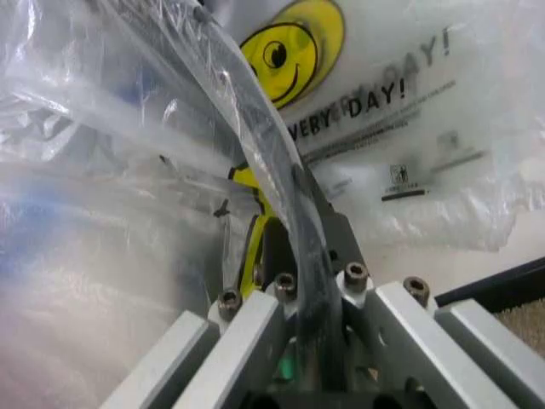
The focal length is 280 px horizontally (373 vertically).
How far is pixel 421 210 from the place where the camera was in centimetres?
27.2

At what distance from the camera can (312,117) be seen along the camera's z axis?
0.270 metres

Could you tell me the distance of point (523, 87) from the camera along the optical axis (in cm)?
19.7

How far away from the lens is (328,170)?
295 millimetres

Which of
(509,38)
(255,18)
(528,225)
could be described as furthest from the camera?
(528,225)

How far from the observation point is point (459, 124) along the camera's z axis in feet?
0.744

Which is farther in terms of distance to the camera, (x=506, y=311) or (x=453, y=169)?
(x=506, y=311)

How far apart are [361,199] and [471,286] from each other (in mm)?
215

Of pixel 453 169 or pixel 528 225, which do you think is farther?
pixel 528 225

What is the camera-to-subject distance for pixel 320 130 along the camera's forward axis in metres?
0.275

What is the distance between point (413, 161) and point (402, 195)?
30 millimetres

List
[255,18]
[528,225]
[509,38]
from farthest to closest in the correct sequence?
[528,225], [255,18], [509,38]

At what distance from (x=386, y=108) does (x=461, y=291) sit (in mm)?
265

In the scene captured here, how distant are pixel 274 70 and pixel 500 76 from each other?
17.6 cm

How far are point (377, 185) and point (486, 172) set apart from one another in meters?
0.090

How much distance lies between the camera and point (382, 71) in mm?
229

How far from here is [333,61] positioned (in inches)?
9.38

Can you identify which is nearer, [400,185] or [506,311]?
[400,185]

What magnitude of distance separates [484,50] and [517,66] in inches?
0.90

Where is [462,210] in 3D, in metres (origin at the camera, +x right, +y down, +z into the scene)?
(0.173, 0.003, 0.249)

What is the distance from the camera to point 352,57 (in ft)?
0.761

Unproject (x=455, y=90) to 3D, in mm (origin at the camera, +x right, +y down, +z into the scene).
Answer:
(145, -69, 216)

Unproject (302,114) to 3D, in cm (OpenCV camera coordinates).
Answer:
(3.0, -6.8, 27.2)
